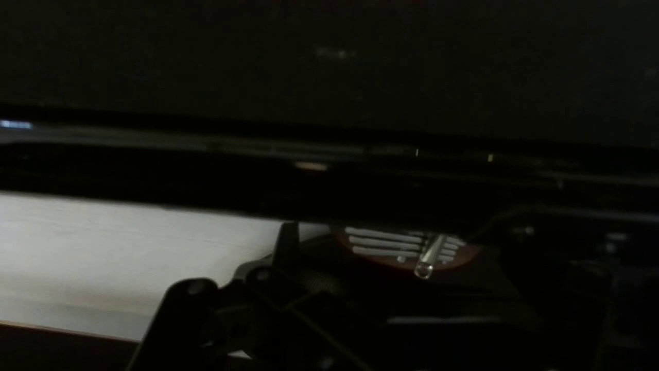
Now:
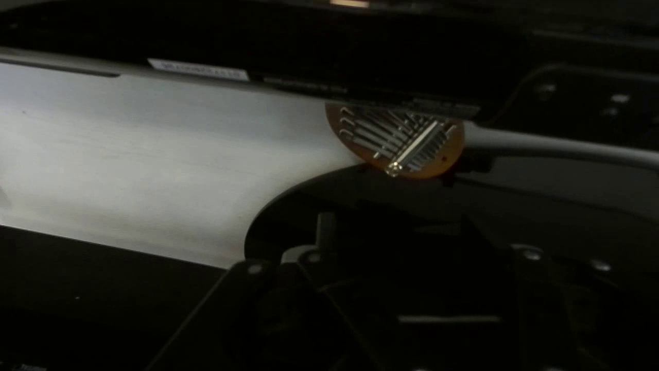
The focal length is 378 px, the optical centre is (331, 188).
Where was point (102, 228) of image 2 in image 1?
[72, 299]
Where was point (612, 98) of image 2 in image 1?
[607, 238]
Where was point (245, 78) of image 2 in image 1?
moved
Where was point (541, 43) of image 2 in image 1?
[512, 179]
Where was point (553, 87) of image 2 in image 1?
[532, 228]
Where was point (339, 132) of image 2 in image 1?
moved
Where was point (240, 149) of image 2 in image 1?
[204, 220]
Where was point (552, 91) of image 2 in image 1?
[532, 231]
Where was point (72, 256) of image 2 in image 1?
[30, 350]
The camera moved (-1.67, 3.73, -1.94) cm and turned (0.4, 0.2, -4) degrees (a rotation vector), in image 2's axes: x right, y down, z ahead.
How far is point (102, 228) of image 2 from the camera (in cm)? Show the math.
Match in image 1: (72, 299)
Lens distortion: small
With the camera's turn undone = (72, 299) rotated by (-0.4, -0.2, 4) degrees = (62, 284)
Parallax in y = 284 − 228 = 56 px
Pixels from centre = 284 − 188 = 96 px
Depth = (focal length × move down − pixels from centre × move ahead) ÷ parallax = (378 × 3.73 − 96 × (-1.94)) ÷ 56 = (1409.94 − (-186.24)) ÷ 56 = 1596.18 ÷ 56 = 28.5 cm
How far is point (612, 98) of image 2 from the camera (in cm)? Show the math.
Match in image 1: (607, 238)
Lens distortion: small
With the camera's turn undone = (607, 238) rotated by (-0.4, -0.2, 4) degrees = (601, 260)
Parallax in y = 260 − 98 = 162 px
Pixels from centre = 260 − 188 = 72 px
Depth = (focal length × move down − pixels from centre × move ahead) ÷ parallax = (378 × 3.73 − 72 × (-1.94)) ÷ 162 = (1409.94 − (-139.68)) ÷ 162 = 1549.62 ÷ 162 = 9.6 cm
